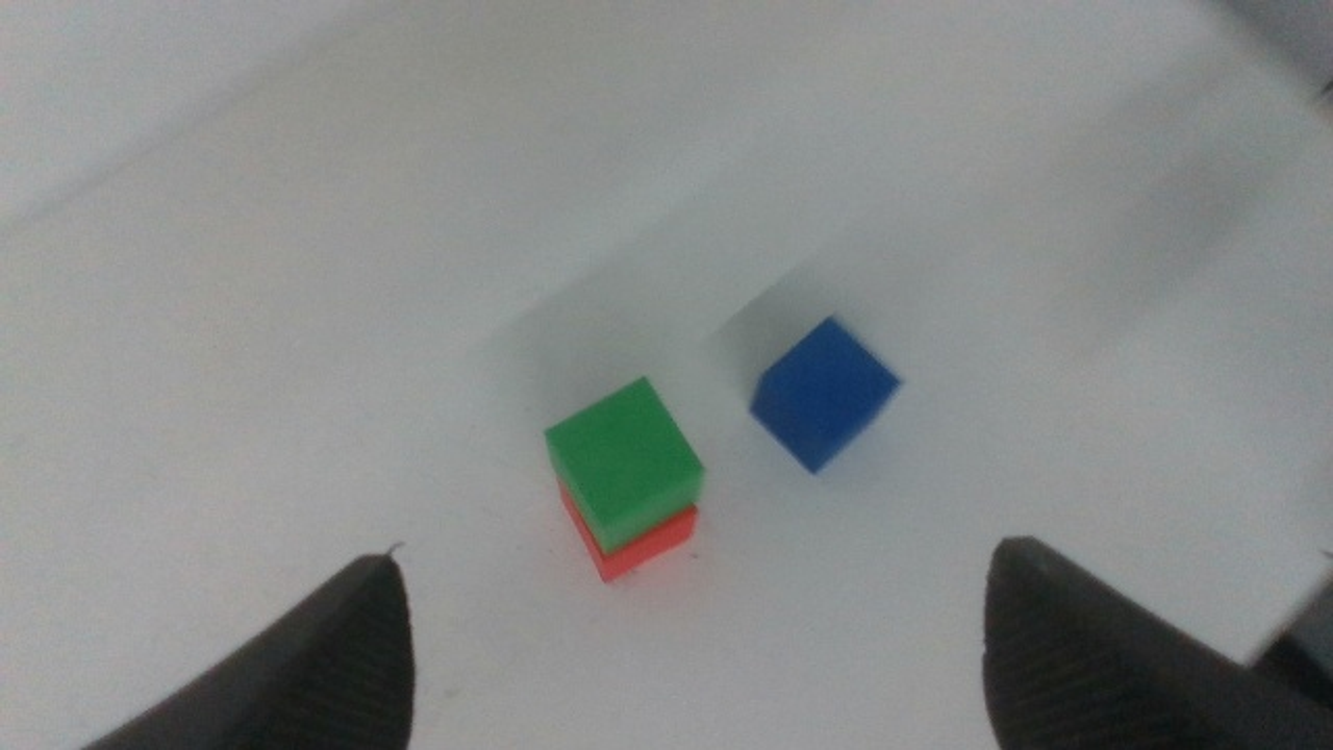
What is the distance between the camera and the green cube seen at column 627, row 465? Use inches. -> 15.2
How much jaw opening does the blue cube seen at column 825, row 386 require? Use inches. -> 2.6
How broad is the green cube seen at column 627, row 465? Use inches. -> 2.0
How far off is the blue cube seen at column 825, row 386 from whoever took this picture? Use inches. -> 18.0
